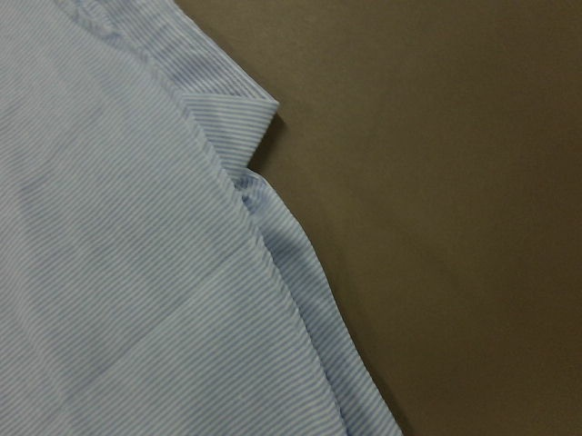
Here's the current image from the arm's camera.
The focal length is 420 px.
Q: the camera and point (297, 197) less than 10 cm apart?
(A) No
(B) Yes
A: (A) No
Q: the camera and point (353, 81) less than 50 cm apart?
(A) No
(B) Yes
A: (B) Yes
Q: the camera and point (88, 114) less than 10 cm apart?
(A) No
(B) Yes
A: (A) No
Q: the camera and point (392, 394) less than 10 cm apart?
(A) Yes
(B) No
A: (B) No
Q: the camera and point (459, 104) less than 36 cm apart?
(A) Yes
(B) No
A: (A) Yes
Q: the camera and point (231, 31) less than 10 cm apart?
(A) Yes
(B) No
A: (B) No
